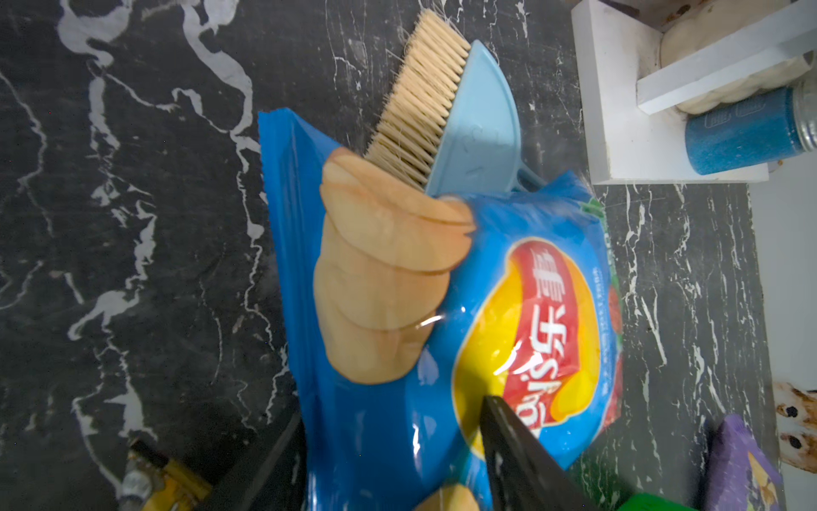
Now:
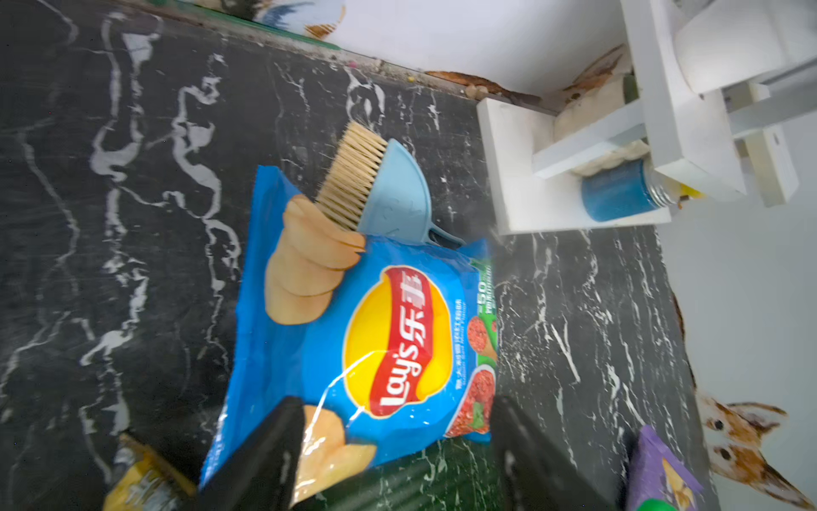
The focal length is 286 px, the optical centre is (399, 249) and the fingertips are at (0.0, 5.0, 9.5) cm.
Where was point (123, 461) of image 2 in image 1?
[135, 493]
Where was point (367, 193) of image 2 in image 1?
[445, 115]
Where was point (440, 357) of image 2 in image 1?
[587, 363]
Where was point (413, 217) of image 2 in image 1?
[500, 152]
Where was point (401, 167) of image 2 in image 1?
[486, 82]
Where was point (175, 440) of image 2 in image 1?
[208, 441]
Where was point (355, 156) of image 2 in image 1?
[432, 60]
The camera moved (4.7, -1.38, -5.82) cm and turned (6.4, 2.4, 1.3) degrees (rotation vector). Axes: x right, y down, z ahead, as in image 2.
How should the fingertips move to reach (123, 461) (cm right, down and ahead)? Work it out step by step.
Match in image 1: (135, 493)
Lens distortion: small
With the camera's turn undone = (135, 493) rotated by (-6.4, -2.4, -1.3) degrees = (85, 575)
Disparity in y = 575 - 461 = 114 px
Pixels from centre = 575 - 249 = 326 px
Depth = (focal length * move down - pixels from centre * move ahead) / disparity = (286 * (-1.38) - 326 * (-5.82)) / 114 = (-394.68 - (-1897.32)) / 114 = 1502.64 / 114 = 13.2 cm
Right of the camera ~ -12.8 cm
Down from the camera ~ 9.2 cm
Offset = (right, down, depth) - fingertips = (-12.8, 9.2, 13.2) - (0.0, 5.0, 9.5) = (-12.8, 4.2, 3.7) cm
If I closed now, would that point be between the fingertips? no
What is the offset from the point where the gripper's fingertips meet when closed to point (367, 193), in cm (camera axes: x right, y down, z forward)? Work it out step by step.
Match in image 1: (445, 115)
Lens distortion: small
With the camera's turn undone = (445, 115) rotated by (-6.4, -2.4, -1.3) degrees = (428, 152)
Disparity in x = 428 - 367 = 61 px
Pixels from centre = 428 - 399 = 29 px
Depth = (focal length * move right - pixels from centre * move ahead) / disparity = (286 * 4.7 - 29 * (-5.82)) / 61 = (1344.2 - (-168.78)) / 61 = 1512.98 / 61 = 24.8 cm
Right of the camera ~ -2.8 cm
Down from the camera ~ -4.5 cm
Offset = (right, down, depth) - fingertips = (-2.8, -4.5, 24.8) - (0.0, 5.0, 9.5) = (-2.8, -9.5, 15.3) cm
If I closed now, would that point be between the fingertips? no
